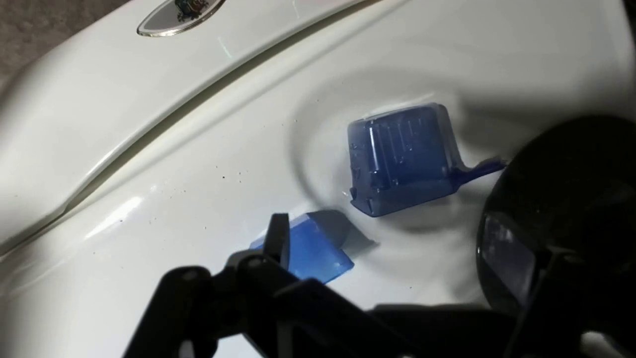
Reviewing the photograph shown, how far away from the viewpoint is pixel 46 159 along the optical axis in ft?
0.948

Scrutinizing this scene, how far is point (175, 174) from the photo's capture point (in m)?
0.284

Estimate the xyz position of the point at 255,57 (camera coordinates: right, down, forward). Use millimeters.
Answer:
(-54, -101, 299)

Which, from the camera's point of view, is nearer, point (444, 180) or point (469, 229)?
point (444, 180)

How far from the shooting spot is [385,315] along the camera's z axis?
9.3cm

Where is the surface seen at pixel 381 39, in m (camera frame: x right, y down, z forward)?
(0.050, -0.115, 0.295)

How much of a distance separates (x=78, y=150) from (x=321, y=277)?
21.4 cm

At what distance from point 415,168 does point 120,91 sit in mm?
240

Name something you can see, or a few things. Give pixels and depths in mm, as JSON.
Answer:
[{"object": "bright blue cup", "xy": [318, 251], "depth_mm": 264}]

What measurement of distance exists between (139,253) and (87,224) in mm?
44

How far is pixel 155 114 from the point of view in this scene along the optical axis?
28.6 cm

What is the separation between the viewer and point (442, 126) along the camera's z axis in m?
0.281

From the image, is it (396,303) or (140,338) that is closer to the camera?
(140,338)

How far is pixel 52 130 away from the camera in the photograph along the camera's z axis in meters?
0.293

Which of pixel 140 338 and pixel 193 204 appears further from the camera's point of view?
pixel 193 204

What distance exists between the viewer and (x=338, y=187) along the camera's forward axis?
0.309 m

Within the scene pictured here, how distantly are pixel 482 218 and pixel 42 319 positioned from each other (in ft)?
1.241

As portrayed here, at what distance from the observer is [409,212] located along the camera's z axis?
0.328 meters
